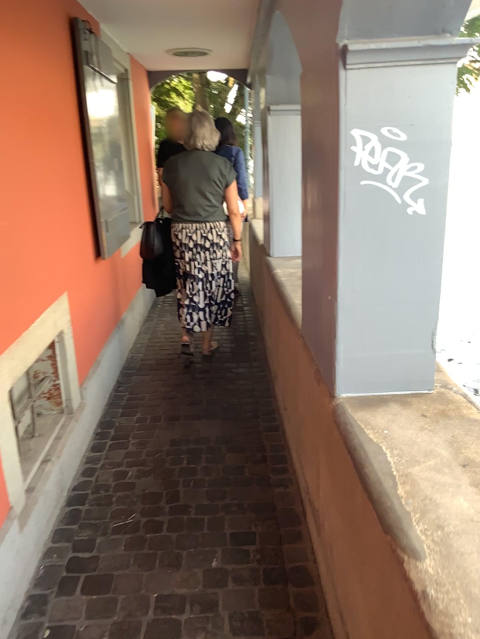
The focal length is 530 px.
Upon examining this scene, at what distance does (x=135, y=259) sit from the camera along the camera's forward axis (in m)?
4.33

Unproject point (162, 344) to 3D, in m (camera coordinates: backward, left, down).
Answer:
(-3.98, 0.57, 0.24)

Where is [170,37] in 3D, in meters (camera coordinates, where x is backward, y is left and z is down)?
(-3.78, 0.49, -1.95)

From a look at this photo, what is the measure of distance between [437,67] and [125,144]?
12.1ft

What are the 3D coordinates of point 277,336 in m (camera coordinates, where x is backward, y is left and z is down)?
(-2.83, -0.20, 0.13)

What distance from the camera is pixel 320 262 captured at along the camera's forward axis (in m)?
1.62

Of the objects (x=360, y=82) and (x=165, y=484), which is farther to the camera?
(x=165, y=484)

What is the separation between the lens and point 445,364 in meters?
1.64

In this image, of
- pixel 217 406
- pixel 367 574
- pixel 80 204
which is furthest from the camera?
pixel 217 406

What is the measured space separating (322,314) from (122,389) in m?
1.95

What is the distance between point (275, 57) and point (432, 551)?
2.79m

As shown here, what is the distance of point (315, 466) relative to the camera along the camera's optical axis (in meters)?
1.78

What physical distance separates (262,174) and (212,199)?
0.40 m

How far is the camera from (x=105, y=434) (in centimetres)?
279

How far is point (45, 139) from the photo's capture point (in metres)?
2.22

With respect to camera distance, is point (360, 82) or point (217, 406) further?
point (217, 406)

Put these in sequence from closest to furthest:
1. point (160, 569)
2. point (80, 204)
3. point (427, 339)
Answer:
point (427, 339)
point (160, 569)
point (80, 204)

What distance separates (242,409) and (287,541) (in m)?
1.08

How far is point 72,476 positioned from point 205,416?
2.63 ft

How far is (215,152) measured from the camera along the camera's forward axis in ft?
11.3

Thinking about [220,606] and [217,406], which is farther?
[217,406]

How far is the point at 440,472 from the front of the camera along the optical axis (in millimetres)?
1177

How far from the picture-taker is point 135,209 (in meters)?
4.76
